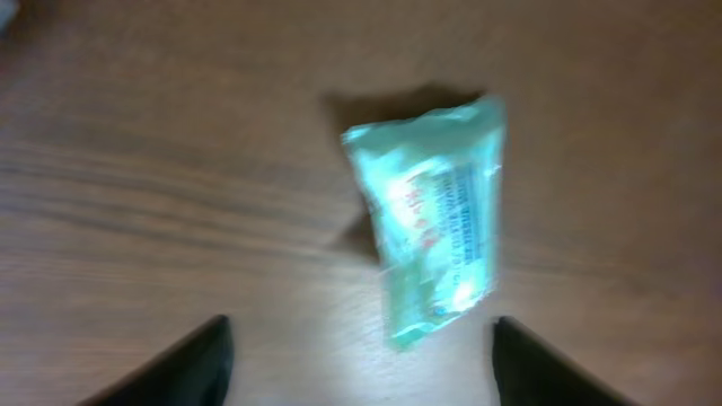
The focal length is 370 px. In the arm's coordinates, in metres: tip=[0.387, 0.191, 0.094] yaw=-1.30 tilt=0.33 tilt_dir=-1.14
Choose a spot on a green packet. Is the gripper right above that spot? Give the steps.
Green packet: at (424, 158)
Spot straight below the gripper: (294, 201)
Offset right in the image ≈ 0.057 m
Offset up in the image ≈ 0.024 m
Image right, in the arm's axes = (cos(yaw), sin(yaw)) = (cos(-1.30), sin(-1.30)) = (0.267, -0.964)
Image up, in the arm's axes = (-sin(yaw), cos(yaw)) = (0.964, 0.267)
Move = offset right × image right + offset up × image up = 0.057 × (0.267, -0.964) + 0.024 × (0.964, 0.267) = (0.038, -0.049) m
New position = tip + move = (0.387, 0.191) + (0.038, -0.049) = (0.425, 0.142) m
Length of the move = √(0.038² + (-0.049)²) = 0.062 m
Lined up (within 0.02 m)? 0.062 ≥ 0.02, so no
